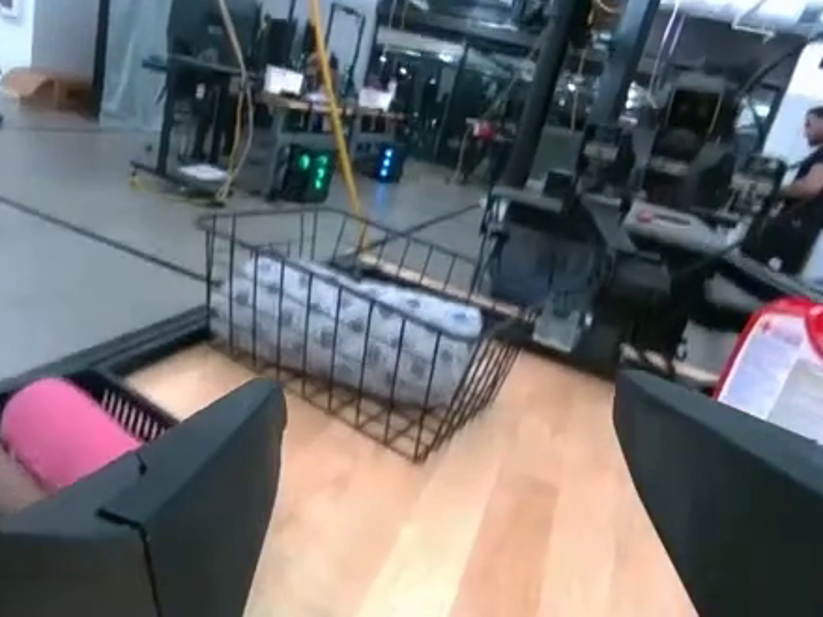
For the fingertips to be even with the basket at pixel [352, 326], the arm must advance 15.3 inches.
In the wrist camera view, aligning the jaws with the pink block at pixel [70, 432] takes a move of 6.8 inches left and 4.5 inches down.
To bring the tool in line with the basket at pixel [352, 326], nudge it left.
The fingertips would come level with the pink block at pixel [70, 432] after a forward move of 6.3 inches.
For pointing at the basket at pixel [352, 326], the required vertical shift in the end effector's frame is down.
